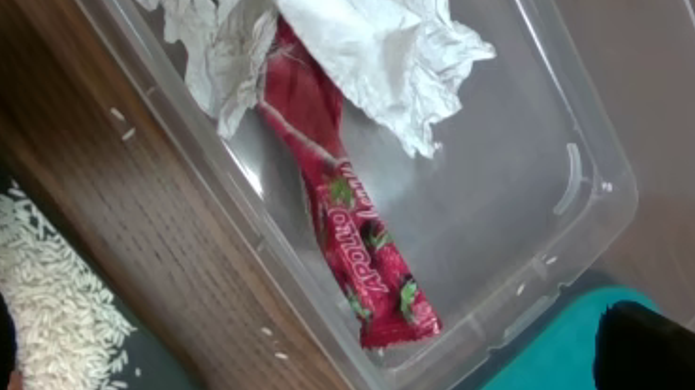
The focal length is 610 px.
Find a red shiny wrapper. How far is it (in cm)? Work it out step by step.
Location: (302, 98)
Edge pixels: (274, 44), (404, 341)
Size in the image = √((404 − 274)² + (341 − 44)²) = 324 px
Actual size ≈ 12.3 cm
Depth = focal length × actual size / size in the image = 610 × 12.3 / 324 = 23.2 cm
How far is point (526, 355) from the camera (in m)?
0.330
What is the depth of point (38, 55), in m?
0.236
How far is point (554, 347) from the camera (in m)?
0.336
